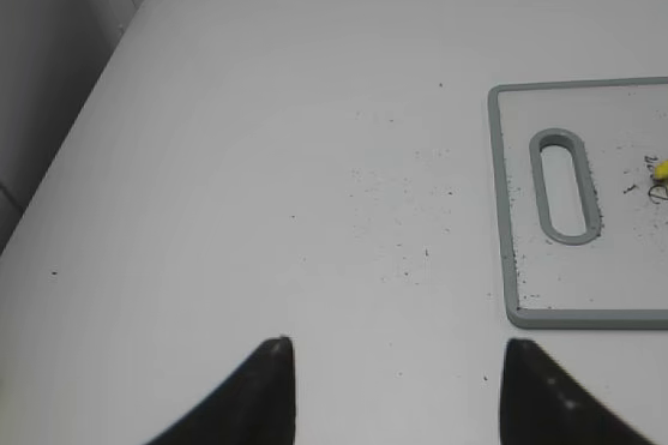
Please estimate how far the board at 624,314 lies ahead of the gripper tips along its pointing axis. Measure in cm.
21.8 centimeters.
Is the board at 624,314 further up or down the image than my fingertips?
The board at 624,314 is further up in the image.
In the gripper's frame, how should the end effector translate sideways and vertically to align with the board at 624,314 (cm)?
Move 14.0 centimeters right and 10.4 centimeters down.
